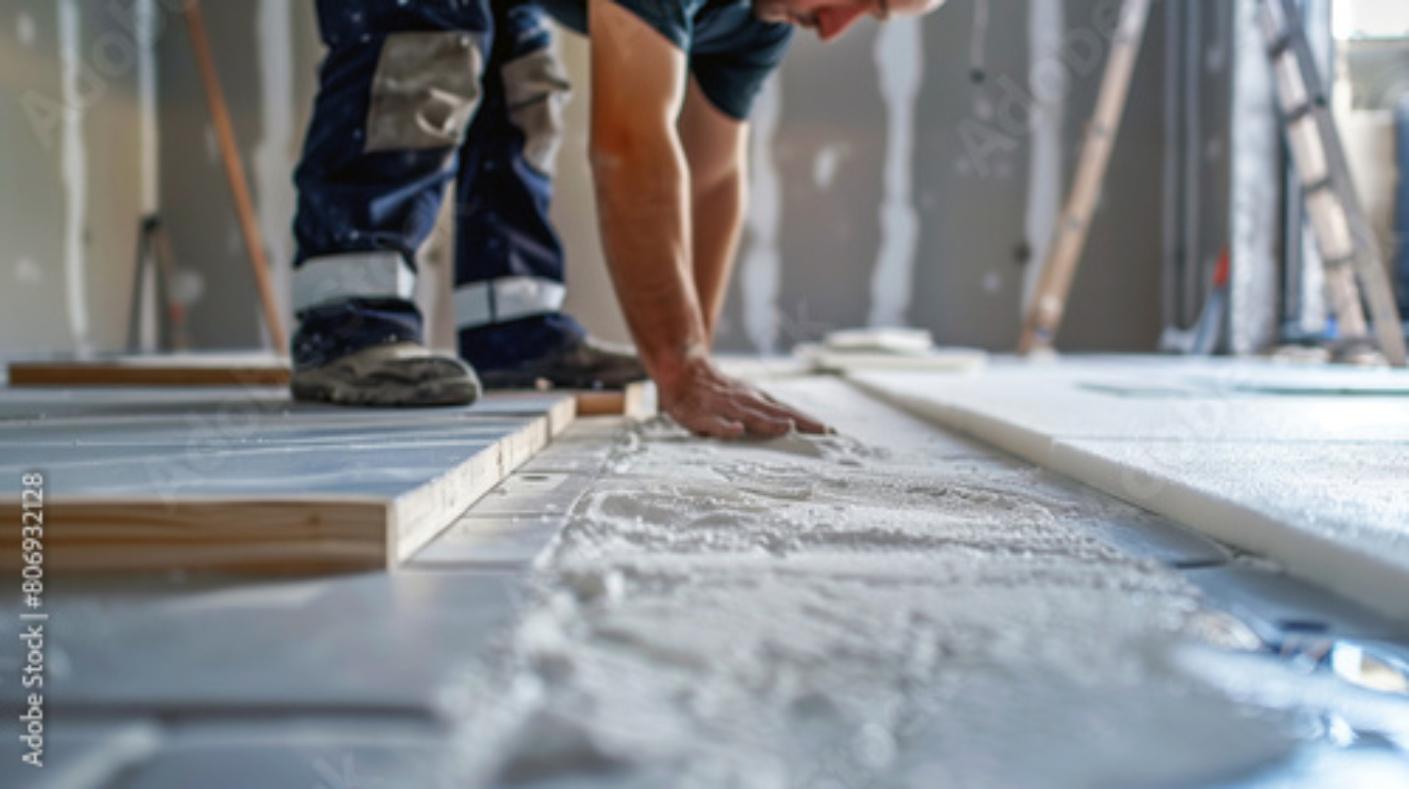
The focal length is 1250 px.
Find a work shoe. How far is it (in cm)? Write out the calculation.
Position in the image: (387, 379)
Endpoints: (291, 381), (474, 379)
Size in pixels = √((474 − 291)² + (381 − 379)²) = 183 px
True size ≈ 23.0 cm
Distance from the camera = focal length × true size / size in pixels = 1250 × 23.0 / 183 = 157.1 cm
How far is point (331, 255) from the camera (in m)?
1.609
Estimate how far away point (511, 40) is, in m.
1.955
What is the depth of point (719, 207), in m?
2.023
